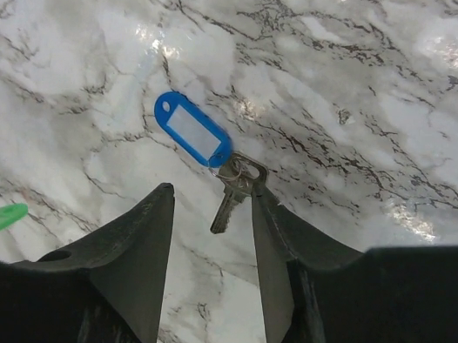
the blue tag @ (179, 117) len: 1.9 in
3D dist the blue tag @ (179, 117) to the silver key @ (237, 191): 1.9 in
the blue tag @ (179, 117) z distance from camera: 7.1 in
